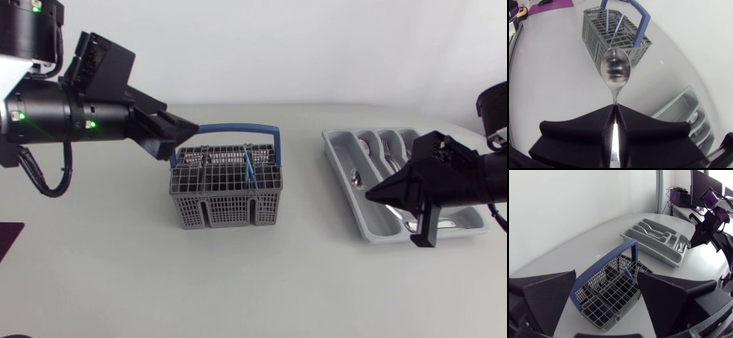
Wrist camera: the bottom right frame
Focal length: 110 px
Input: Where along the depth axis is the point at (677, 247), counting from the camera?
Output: 558 millimetres
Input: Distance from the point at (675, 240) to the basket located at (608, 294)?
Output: 518 millimetres
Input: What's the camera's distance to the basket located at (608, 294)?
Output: 257 millimetres
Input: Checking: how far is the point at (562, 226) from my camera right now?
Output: 576 millimetres
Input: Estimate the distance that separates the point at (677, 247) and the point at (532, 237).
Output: 851 millimetres
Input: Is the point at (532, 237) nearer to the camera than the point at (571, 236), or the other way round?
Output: The point at (532, 237)
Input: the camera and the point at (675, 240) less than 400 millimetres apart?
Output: No
